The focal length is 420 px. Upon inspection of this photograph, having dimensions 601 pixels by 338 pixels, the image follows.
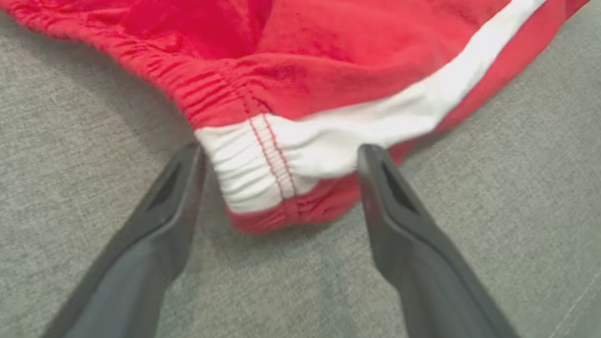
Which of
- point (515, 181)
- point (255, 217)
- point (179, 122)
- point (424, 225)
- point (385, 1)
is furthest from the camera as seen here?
point (515, 181)

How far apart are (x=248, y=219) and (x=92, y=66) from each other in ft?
0.272

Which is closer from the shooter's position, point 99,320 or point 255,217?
point 99,320

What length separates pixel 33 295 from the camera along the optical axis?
10.4 centimetres

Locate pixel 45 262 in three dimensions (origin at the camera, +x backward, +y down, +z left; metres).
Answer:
(-0.108, 0.025, 0.068)

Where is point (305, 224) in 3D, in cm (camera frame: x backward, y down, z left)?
(-14.1, 1.8, -0.2)

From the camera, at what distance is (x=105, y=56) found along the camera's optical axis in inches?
5.74

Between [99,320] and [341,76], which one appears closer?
[99,320]

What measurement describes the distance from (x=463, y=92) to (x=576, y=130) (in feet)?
0.333

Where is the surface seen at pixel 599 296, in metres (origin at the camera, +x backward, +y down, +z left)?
(-0.182, 0.052, -0.123)

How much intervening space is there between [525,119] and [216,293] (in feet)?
0.565

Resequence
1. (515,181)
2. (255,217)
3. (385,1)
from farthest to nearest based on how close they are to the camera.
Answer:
(515,181) > (385,1) > (255,217)

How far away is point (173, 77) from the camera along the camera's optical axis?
0.116 m

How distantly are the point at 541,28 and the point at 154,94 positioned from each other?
203 millimetres

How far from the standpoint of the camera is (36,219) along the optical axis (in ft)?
0.368

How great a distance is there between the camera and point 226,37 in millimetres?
152

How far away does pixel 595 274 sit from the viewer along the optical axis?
0.186 metres

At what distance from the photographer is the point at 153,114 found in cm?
14.0

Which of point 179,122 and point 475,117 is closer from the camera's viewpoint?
point 179,122

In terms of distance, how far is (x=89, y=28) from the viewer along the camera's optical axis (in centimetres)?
13.6

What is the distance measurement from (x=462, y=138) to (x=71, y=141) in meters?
0.155

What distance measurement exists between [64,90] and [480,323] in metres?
0.136

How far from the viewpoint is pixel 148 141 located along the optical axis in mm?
135
